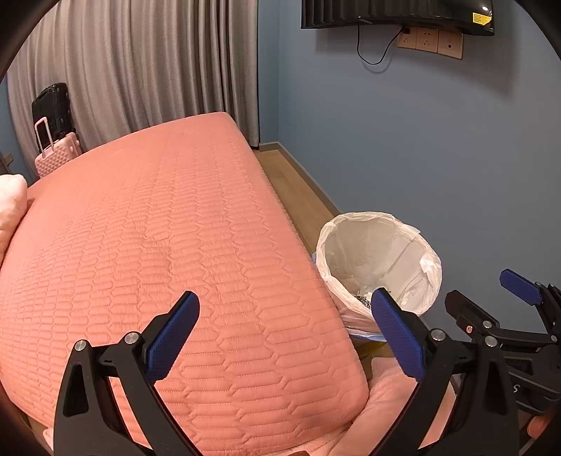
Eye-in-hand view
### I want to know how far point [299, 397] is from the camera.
21.4 cm

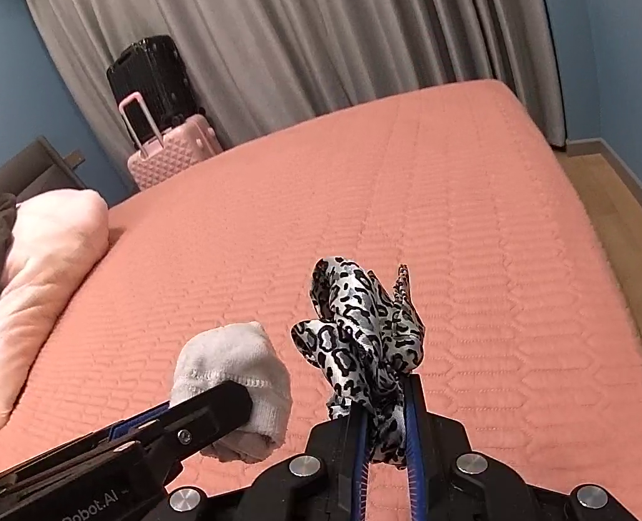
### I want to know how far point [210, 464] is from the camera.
35.1 cm

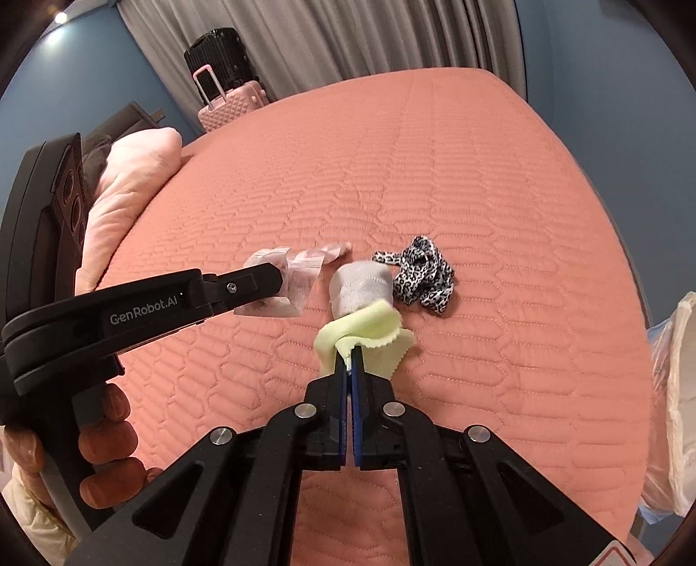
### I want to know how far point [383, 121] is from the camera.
45.7 cm

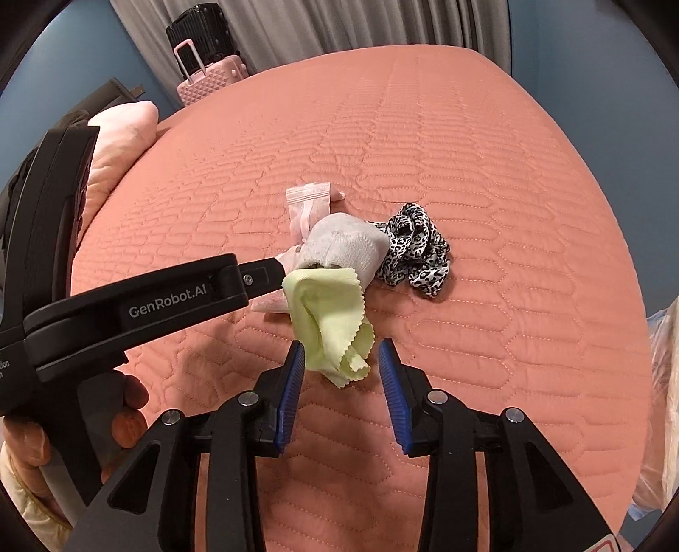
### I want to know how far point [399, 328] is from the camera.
13.5 cm

